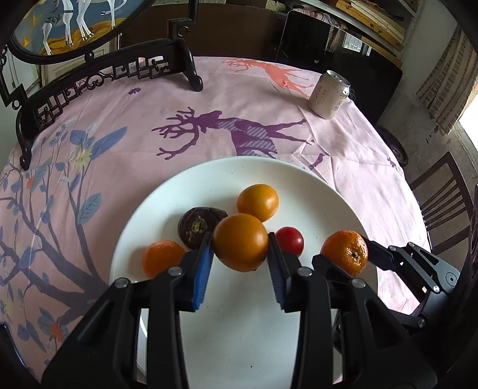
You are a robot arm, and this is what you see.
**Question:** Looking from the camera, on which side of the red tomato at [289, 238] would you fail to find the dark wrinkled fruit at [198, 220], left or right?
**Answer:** right

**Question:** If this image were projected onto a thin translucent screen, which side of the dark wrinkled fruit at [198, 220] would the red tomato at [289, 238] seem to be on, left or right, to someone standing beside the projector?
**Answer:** right

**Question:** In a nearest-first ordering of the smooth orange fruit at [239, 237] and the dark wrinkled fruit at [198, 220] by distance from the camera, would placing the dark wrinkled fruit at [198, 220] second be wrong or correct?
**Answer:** correct

